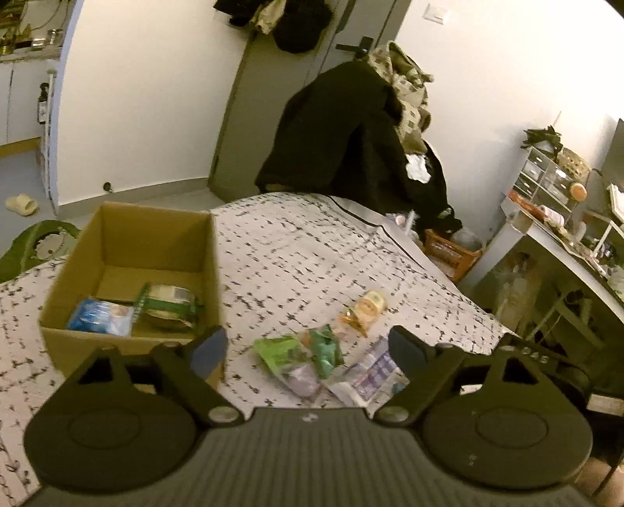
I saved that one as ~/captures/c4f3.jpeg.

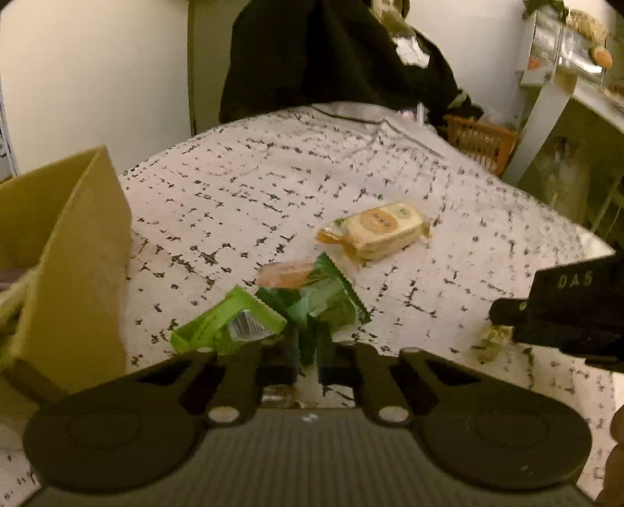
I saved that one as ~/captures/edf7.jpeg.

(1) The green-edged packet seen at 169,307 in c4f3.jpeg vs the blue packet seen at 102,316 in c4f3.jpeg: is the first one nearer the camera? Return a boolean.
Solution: False
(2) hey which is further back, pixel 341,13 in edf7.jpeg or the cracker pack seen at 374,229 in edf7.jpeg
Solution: pixel 341,13 in edf7.jpeg
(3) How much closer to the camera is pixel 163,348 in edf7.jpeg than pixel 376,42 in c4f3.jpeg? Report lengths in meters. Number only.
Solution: 0.717
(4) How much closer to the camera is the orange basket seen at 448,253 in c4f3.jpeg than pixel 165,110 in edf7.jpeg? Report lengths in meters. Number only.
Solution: 0.538
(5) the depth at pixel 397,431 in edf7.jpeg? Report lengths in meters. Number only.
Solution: 0.052
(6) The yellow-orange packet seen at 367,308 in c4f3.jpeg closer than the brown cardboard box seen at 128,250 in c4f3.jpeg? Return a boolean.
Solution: False
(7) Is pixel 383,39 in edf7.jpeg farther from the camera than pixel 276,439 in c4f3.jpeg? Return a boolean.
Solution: True
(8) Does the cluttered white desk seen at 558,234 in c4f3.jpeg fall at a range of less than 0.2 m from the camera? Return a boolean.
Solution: False
